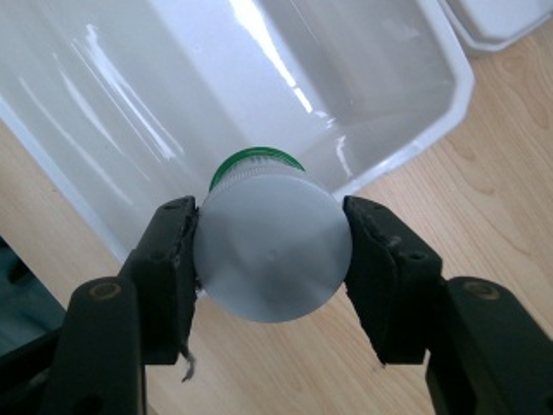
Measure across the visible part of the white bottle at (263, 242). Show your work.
Real size ≈ 3.7 cm
Opposite edges: (210, 296), (320, 186)
Apparent size = √((320 - 210)² + (296 - 186)²) = 156 px
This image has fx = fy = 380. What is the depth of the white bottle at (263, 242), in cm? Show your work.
Depth = focal length × real size / apparent size = 380 × 3.7 / 156 = 9.0 cm
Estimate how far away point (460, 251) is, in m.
0.308
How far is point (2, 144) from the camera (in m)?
0.295
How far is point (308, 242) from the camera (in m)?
0.087
